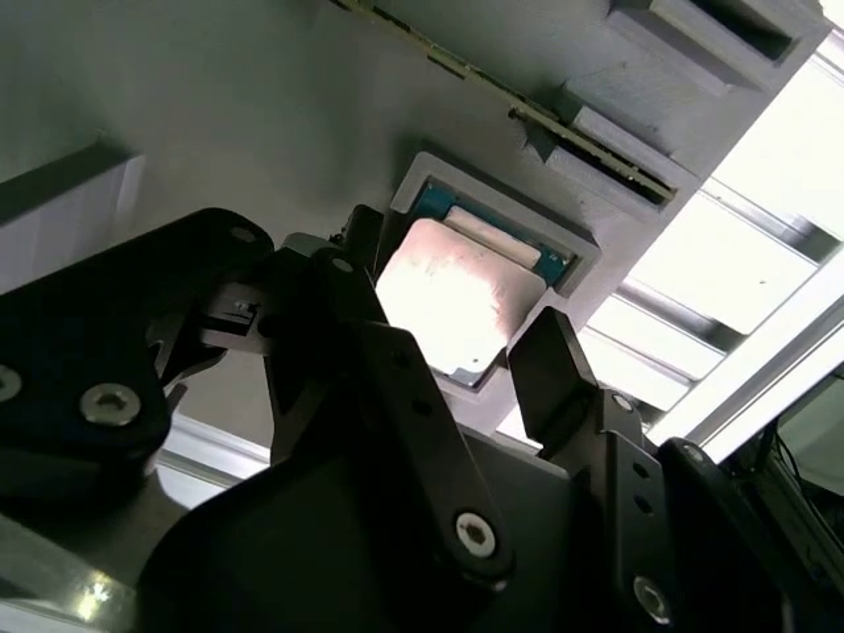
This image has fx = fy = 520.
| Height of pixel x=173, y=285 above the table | 7.1 cm |
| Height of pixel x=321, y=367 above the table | 7.0 cm |
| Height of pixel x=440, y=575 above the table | 11.2 cm |
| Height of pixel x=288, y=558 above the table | 11.1 cm |
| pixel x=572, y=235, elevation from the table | 1.5 cm |
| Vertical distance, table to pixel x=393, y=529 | 10.4 cm |
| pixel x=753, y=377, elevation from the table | 0.0 cm |
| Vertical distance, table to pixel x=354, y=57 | 0.0 cm |
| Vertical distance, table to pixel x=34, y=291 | 8.3 cm |
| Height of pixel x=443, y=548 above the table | 11.0 cm |
